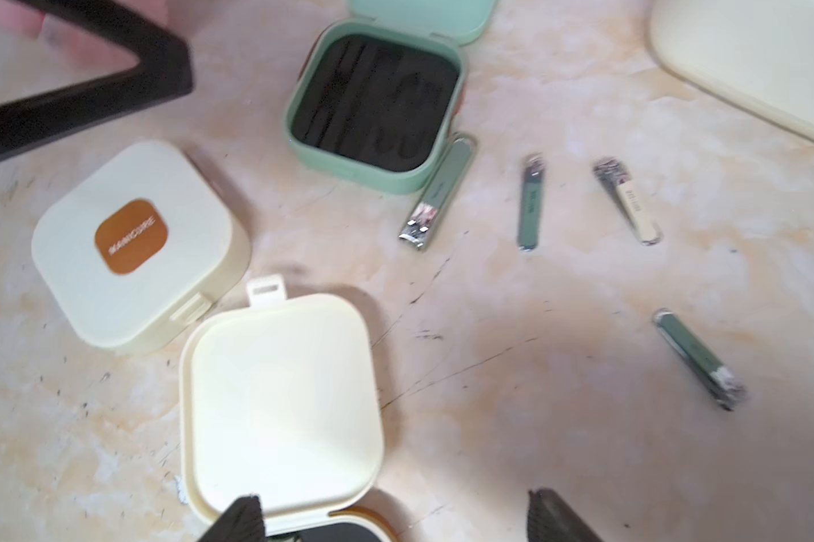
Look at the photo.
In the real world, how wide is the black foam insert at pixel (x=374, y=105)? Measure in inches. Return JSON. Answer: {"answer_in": 4.0}
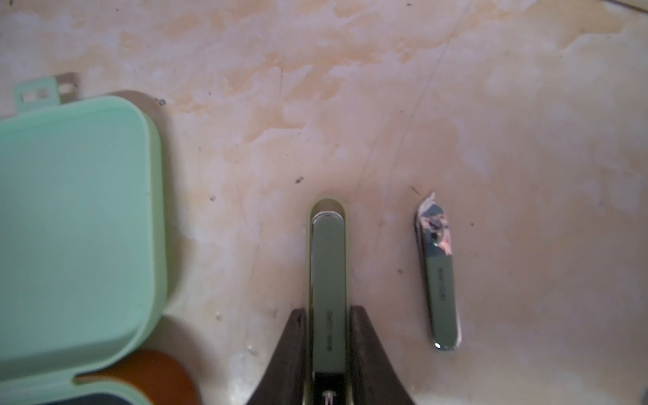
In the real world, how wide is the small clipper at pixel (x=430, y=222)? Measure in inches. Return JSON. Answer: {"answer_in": 0.5}
